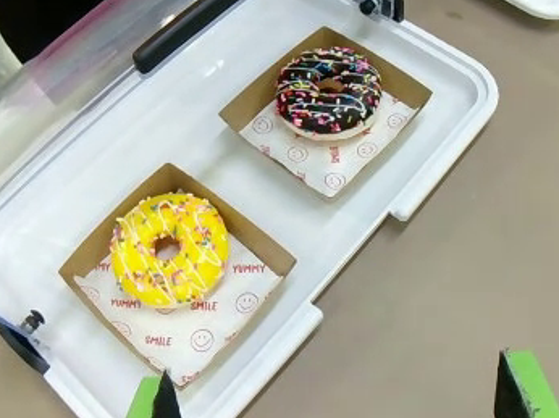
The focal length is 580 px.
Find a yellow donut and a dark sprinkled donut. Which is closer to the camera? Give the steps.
Yellow donut: pixel (183, 220), depth ≈ 44.4 cm
Dark sprinkled donut: pixel (330, 87), depth ≈ 49.7 cm
Comparison: 44.4 < 49.7
Closer to the camera: yellow donut
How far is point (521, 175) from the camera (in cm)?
50.6
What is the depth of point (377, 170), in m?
0.501
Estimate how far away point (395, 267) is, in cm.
46.6
